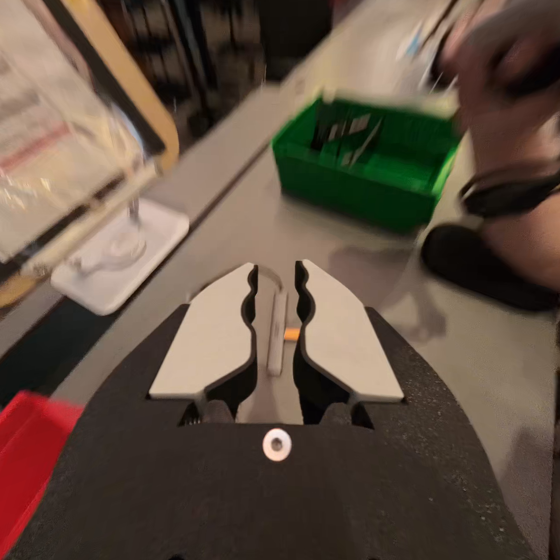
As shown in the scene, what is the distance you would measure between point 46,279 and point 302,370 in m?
0.551

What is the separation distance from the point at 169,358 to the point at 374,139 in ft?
1.905

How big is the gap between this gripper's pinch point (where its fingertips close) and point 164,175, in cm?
53.5

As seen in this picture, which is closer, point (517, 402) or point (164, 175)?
point (517, 402)

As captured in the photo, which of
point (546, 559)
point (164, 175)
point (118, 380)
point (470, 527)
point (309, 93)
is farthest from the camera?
point (309, 93)

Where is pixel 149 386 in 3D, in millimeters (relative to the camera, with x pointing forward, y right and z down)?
(64, -36, 29)

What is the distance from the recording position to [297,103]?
0.666 m

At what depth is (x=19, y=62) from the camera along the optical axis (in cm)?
22.9

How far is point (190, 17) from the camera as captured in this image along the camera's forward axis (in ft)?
6.032

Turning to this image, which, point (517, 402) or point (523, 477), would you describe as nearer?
point (523, 477)

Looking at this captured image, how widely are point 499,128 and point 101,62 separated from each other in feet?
1.361

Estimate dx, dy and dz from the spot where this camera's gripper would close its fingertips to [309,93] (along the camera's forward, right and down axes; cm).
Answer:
(60.4, 9.5, -58.4)

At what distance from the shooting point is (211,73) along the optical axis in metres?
2.142

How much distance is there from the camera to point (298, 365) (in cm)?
7.8

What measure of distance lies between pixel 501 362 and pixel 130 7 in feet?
8.587

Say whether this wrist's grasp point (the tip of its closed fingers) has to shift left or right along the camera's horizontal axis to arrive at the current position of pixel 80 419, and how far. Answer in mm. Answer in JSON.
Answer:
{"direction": "left", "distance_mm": 47}

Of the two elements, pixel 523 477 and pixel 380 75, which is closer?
pixel 523 477

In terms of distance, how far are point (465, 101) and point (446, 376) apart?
298 millimetres

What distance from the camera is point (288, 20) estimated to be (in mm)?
1065

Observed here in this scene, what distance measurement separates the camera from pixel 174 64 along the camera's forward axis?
2477 millimetres

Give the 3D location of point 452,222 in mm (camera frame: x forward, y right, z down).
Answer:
(423, 311, -103)

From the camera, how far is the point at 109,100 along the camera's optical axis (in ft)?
0.950

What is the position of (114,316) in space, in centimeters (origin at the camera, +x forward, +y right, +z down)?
(37.9, -26.7, 5.9)

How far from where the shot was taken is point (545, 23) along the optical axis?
108mm

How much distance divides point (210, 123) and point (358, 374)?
2.237 metres

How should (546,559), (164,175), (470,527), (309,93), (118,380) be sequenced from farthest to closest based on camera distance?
(309,93)
(164,175)
(546,559)
(118,380)
(470,527)

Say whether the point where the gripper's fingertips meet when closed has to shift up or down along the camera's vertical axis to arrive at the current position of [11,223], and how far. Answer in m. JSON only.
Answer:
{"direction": "up", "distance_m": 0.050}
